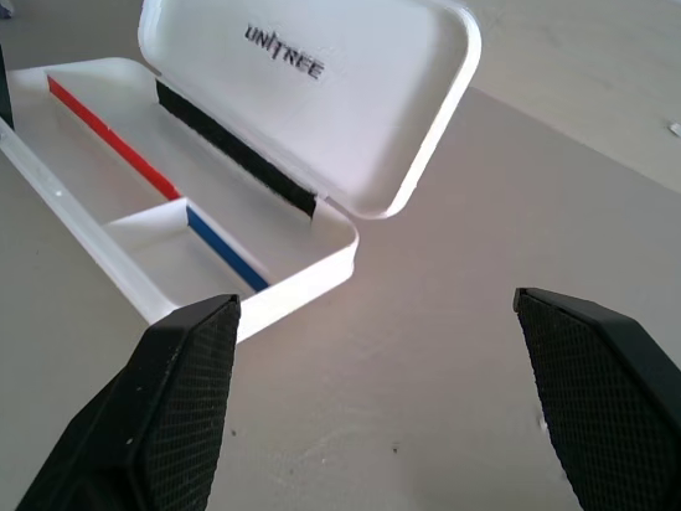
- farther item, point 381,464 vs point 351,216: point 351,216
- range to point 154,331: 0.08 m
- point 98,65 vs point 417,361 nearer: point 417,361
